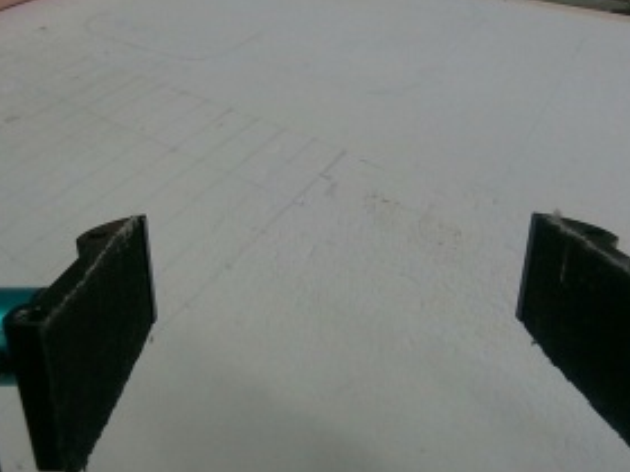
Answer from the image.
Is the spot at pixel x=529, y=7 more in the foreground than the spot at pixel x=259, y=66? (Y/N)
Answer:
N
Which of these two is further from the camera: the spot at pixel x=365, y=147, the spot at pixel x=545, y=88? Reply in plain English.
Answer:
The spot at pixel x=545, y=88, it's more distant.
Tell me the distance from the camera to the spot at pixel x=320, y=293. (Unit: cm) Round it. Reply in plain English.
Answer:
Roughly 19 centimetres.
